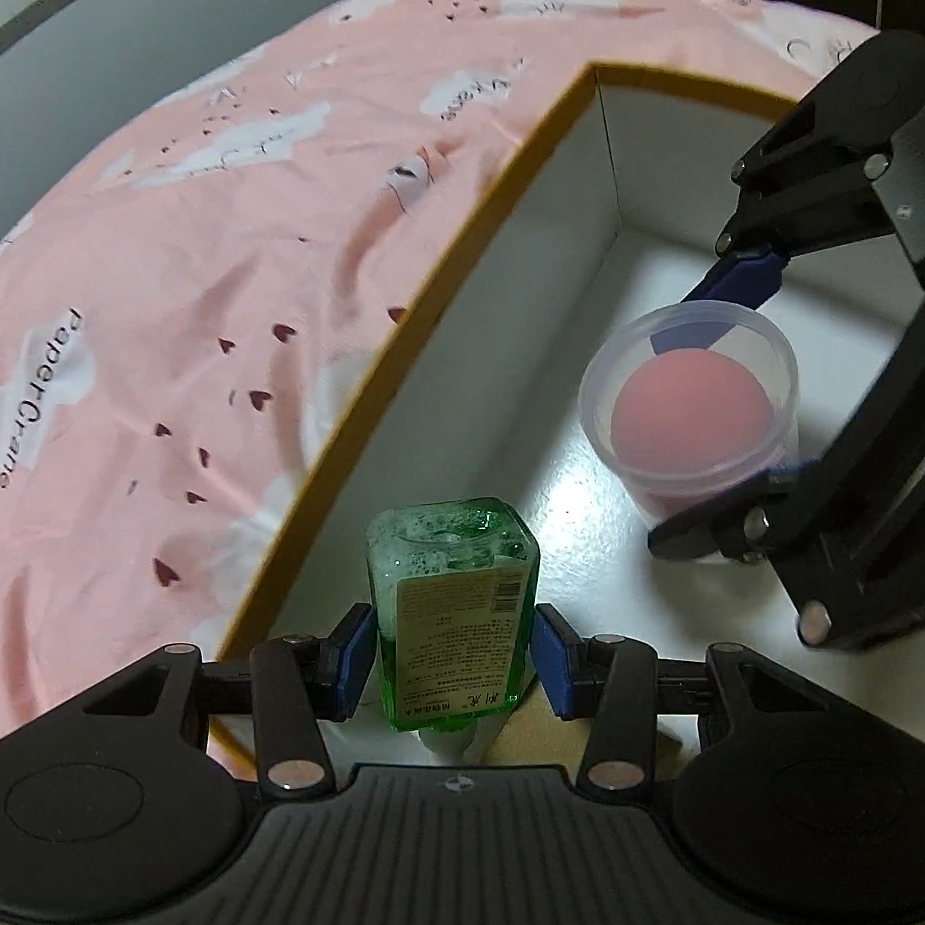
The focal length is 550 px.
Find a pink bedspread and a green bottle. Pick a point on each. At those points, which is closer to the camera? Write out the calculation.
Pink bedspread: at (100, 436), depth ≈ 33.8 cm
Green bottle: at (453, 571), depth ≈ 12.4 cm
Compare the depths: 12.4 < 33.8
Closer to the camera: green bottle
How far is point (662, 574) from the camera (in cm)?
21.4
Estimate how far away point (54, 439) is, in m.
0.347
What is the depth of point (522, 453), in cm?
25.1
